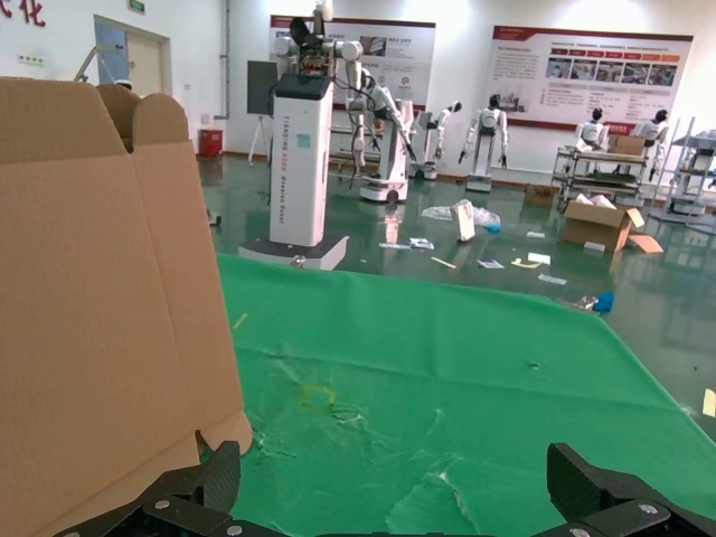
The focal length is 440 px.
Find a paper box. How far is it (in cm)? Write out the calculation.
Pixel: (595, 224)
Opposite edges: (601, 244), (605, 208)
Span in pixels = sqrt((605 - 601)^2 + (244 - 208)^2) = 36 px
Physical span: about 34.7 cm
Depth = focal length * physical span / span in pixels = 440 * 34.7 / 36 = 424.1 cm
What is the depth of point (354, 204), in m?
4.940
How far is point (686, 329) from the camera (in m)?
2.563
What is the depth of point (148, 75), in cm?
522.9
